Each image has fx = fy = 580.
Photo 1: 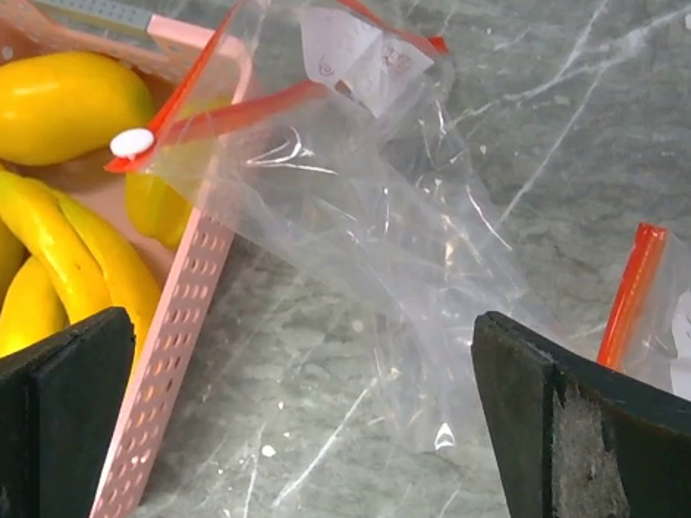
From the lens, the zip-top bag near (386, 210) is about 356 mm away.
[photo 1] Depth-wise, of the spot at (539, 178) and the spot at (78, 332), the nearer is the spot at (78, 332).
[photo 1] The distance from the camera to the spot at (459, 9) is 361 mm.
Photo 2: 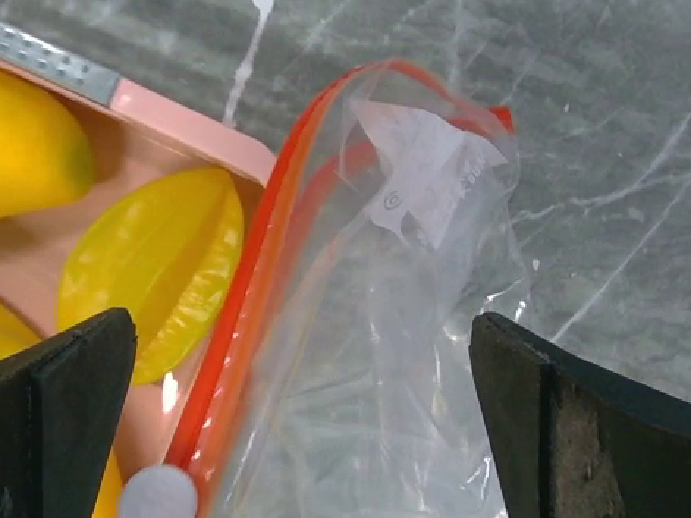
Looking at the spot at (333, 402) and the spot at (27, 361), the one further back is the spot at (333, 402).
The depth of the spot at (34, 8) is 248 mm.
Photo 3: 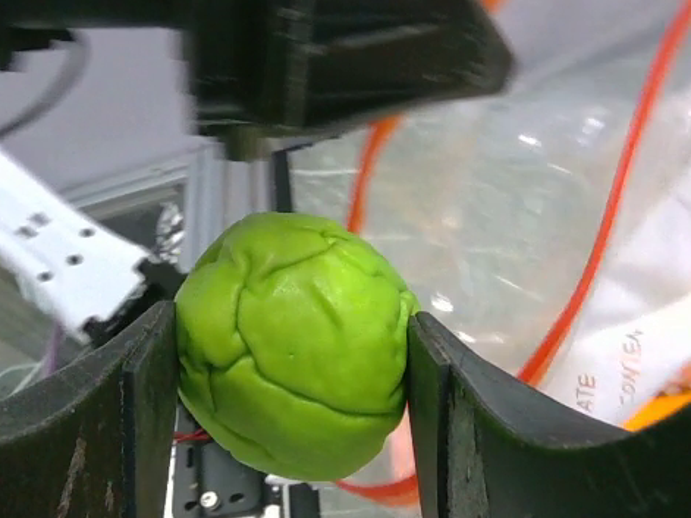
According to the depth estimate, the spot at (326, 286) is 130 mm from the camera.
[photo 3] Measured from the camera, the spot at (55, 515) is 63 mm away.
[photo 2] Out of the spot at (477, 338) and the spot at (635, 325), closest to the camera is the spot at (477, 338).
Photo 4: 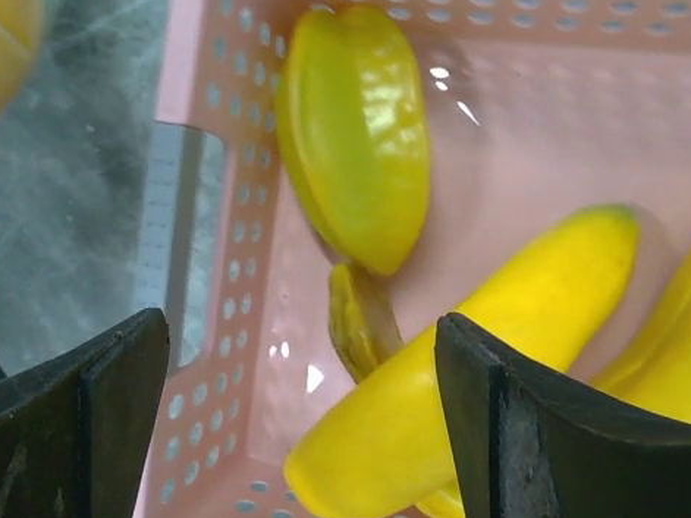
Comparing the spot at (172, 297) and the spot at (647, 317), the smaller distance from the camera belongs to the spot at (172, 297).
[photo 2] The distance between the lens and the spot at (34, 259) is 261 mm.
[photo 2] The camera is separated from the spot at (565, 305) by 287 mm.
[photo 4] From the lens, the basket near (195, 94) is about 172 mm away.
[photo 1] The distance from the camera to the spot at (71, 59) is 341 mm.
